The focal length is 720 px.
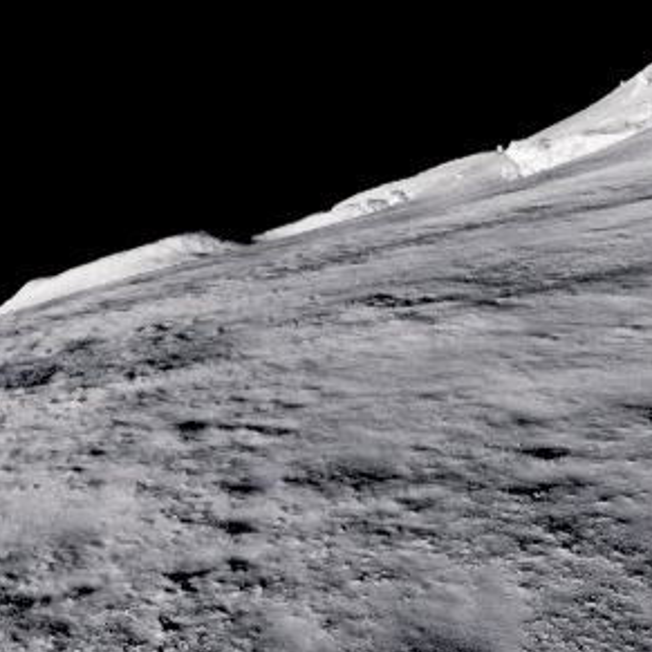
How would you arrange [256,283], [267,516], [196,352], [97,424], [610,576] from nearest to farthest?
[610,576] → [267,516] → [97,424] → [196,352] → [256,283]

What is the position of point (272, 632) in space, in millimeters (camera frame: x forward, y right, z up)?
(7307, -549, -2877)

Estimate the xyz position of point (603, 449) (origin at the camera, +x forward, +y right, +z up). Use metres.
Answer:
(9.73, 3.52, -1.51)

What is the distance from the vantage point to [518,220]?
34385mm

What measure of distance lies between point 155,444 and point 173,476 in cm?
194

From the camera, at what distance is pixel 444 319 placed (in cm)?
1854

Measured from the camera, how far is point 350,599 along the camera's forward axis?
7.57 m

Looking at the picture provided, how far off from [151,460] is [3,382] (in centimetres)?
1555

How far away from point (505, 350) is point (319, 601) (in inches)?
329

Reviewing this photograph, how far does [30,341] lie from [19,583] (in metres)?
30.2

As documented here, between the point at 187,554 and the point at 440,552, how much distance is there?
3.14 m

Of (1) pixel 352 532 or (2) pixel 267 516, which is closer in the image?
(1) pixel 352 532

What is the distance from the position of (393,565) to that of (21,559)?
210 inches

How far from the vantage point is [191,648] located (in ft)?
24.1

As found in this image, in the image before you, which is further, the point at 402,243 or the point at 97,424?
the point at 402,243

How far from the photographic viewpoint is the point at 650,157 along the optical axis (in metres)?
45.3

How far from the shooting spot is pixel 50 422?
17295 mm

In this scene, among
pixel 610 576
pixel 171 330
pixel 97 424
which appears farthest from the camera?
pixel 171 330

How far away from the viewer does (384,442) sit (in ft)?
37.4

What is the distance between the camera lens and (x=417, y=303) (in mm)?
21188

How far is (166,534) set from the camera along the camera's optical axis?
9.85 m

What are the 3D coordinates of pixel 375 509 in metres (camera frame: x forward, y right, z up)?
(9.30, 0.57, -2.20)

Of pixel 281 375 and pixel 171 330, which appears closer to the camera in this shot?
pixel 281 375
